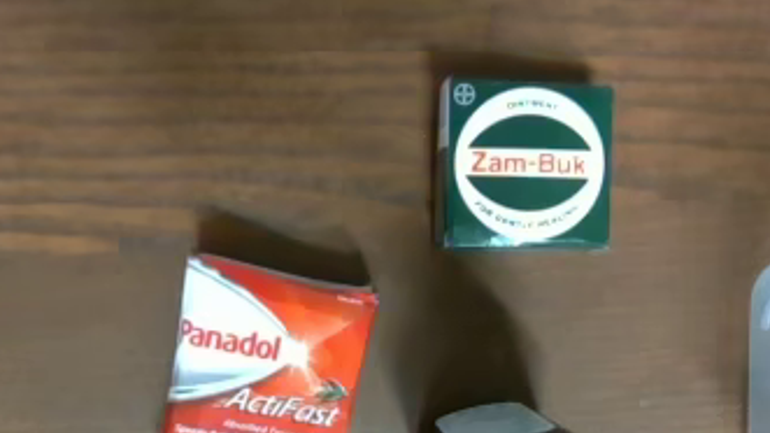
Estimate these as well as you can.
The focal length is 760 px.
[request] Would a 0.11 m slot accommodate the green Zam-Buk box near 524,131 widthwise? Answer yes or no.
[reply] yes
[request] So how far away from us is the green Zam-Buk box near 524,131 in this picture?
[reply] 0.279 m
